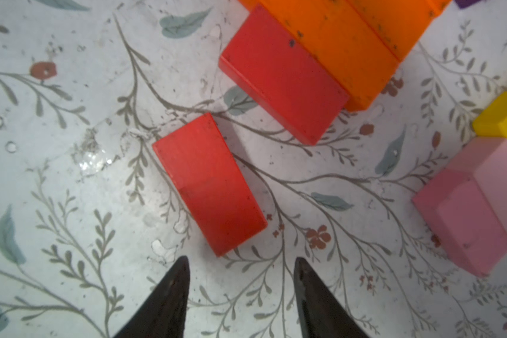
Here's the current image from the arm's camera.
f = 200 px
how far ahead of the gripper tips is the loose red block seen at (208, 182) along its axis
1.6 cm

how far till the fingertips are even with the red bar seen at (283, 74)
3.8 cm

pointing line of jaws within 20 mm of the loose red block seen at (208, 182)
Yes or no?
no

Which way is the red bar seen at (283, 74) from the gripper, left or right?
right

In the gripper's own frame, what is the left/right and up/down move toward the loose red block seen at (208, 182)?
left 1.6 cm, up 3.6 cm

